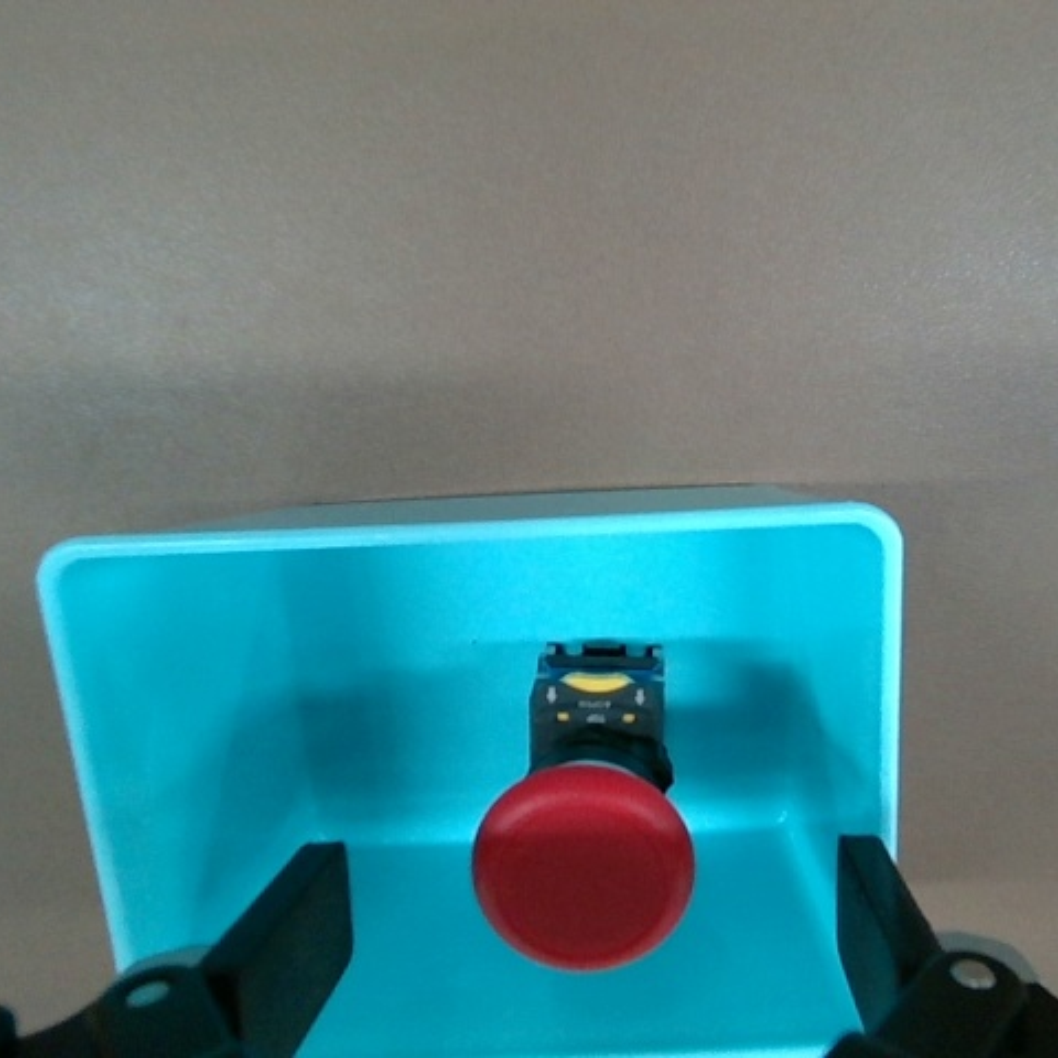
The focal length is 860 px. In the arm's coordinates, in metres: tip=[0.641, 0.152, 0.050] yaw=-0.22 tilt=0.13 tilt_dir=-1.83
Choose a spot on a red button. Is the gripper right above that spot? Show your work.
Red button: pixel (583, 862)
Going straight down, the gripper lands at: (596, 861)
Error right in the picture ≈ 0.000 m
Error up in the picture ≈ 0.013 m
Picture right, in the arm's axes = (cos(yaw), sin(yaw)) = (cos(-0.22), sin(-0.22)) = (0.976, -0.218)
Picture up, in the arm's axes = (-sin(yaw), cos(yaw)) = (0.218, 0.976)
Move = error right × picture right + error up × picture up = 0.000 × (0.976, -0.218) + 0.013 × (0.218, 0.976) = (0.003, 0.013) m
Target = tip + move = (0.641, 0.152) + (0.003, 0.013) = (0.644, 0.165) m
Length of the move = √(0.003² + 0.013²) = 0.013 m
Lined up (within 0.02 m)? 0.013 < 0.02, so yes
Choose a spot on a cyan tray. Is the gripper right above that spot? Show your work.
Cyan tray: pixel (468, 574)
Going straight down, the gripper lands at: (596, 861)
Error right in the picture ≈ -0.033 m
Error up in the picture ≈ 0.043 m
Picture right, in the arm's axes = (cos(yaw), sin(yaw)) = (cos(-0.22), sin(-0.22)) = (0.976, -0.218)
Picture up, in the arm's axes = (-sin(yaw), cos(yaw)) = (0.218, 0.976)
Move = error right × picture right + error up × picture up = -0.033 × (0.976, -0.218) + 0.043 × (0.218, 0.976) = (-0.023, 0.049) m
Target = tip + move = (0.641, 0.152) + (-0.023, 0.049) = (0.618, 0.201) m
Length of the move = √((-0.023)² + 0.049²) = 0.054 m
Lined up (within 0.02 m)? 0.054 ≥ 0.02, so no
